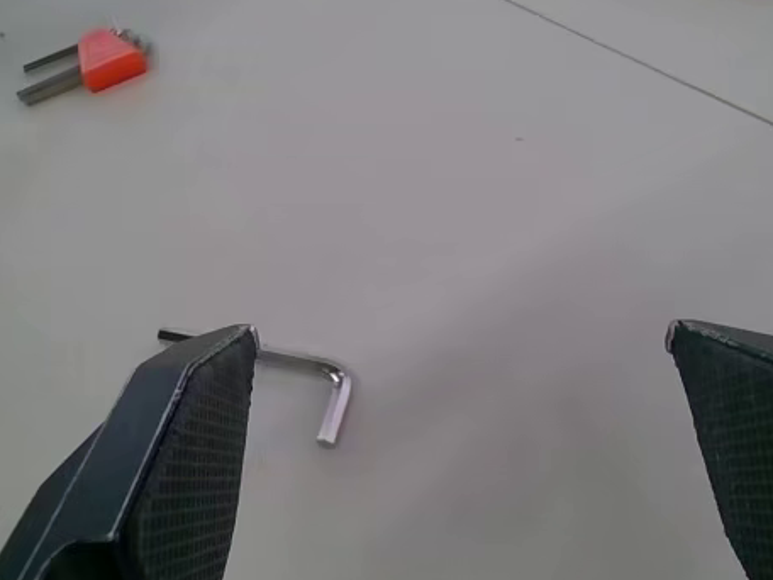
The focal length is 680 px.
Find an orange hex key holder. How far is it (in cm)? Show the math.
Location: (111, 55)
Edge pixels: (21, 90), (144, 41)
Apparent size = √((144 − 21)² + (90 − 41)²) = 132 px
Physical size ≈ 6.7 cm
Distance from the camera = focal length × physical size ÷ apparent size = 680 × 6.7 ÷ 132 = 34.5 cm
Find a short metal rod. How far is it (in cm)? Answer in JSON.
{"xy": [333, 414], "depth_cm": 19.4}
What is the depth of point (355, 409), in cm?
19.4
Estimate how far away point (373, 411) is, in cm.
19.3
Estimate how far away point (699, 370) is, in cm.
9.4
